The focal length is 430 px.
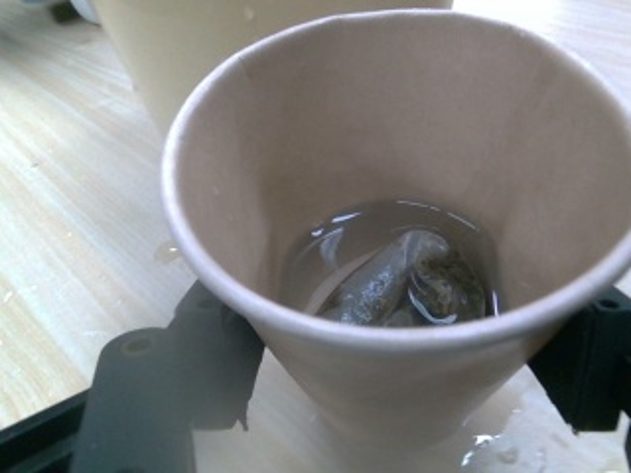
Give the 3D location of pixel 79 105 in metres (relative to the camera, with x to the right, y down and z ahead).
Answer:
(-0.145, -0.081, 0.274)

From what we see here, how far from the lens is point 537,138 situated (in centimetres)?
7.6

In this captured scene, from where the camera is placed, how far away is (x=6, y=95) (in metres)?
0.293

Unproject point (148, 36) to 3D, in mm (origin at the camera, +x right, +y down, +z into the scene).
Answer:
(-52, -63, 137)

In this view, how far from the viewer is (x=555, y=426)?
121 mm

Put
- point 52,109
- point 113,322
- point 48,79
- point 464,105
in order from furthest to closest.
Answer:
1. point 48,79
2. point 52,109
3. point 113,322
4. point 464,105

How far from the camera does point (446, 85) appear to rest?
86 mm

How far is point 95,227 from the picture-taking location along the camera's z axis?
0.657 feet

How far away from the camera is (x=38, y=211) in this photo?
0.212m

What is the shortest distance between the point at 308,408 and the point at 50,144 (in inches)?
8.39

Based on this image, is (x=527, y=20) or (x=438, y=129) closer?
(x=438, y=129)

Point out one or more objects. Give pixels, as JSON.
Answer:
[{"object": "cup", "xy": [415, 198]}, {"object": "soaked tea bag", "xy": [395, 282]}]

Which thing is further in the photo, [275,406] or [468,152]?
[275,406]

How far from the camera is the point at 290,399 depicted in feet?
0.451

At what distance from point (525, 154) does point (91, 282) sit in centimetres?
16.8

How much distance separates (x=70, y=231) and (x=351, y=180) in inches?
6.04

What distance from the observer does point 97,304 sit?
0.563 feet

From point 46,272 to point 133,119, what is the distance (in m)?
0.110
